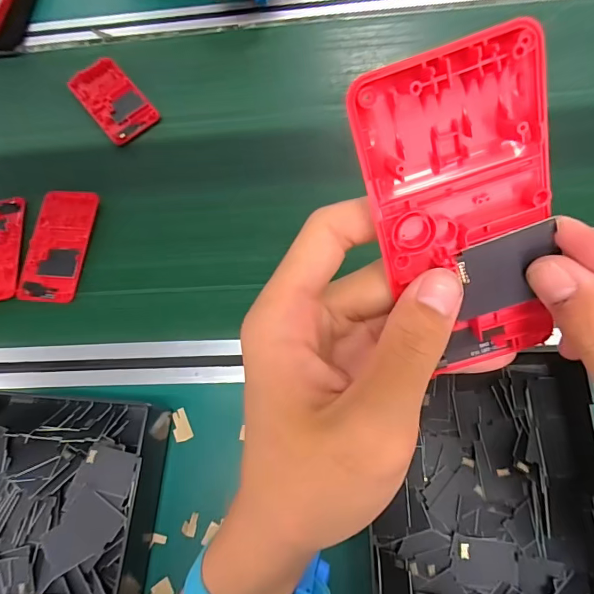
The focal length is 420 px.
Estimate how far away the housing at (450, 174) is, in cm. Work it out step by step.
Endpoints: (439, 47), (516, 352)
Real span ≈ 11.6 cm
Span in the image = √((516 − 439)² + (352 − 47)²) = 315 px
Distance = focal length × real span / span in the image = 420 × 11.6 / 315 = 15.5 cm
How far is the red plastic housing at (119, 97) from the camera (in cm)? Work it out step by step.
Endpoints: (86, 68), (140, 134)
Real span ≈ 10.3 cm
Span in the image = √((140 − 86)² + (134 − 68)²) = 85 px
Distance = focal length × real span / span in the image = 420 × 10.3 / 85 = 50.9 cm
